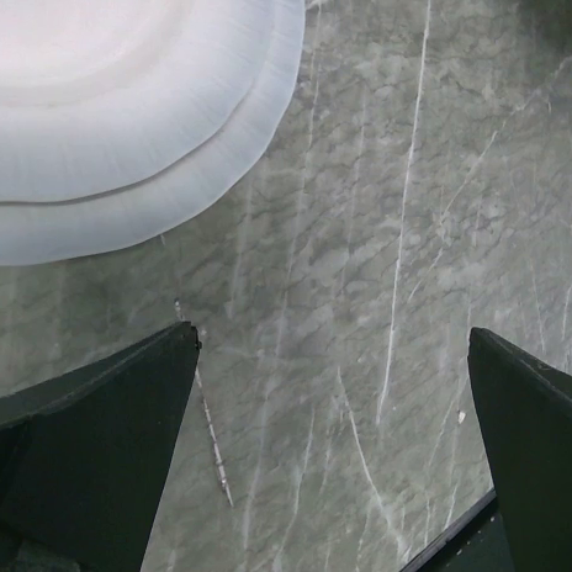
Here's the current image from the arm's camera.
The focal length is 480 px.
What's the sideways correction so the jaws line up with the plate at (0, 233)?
left 9.4cm
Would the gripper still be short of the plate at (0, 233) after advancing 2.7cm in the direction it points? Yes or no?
no
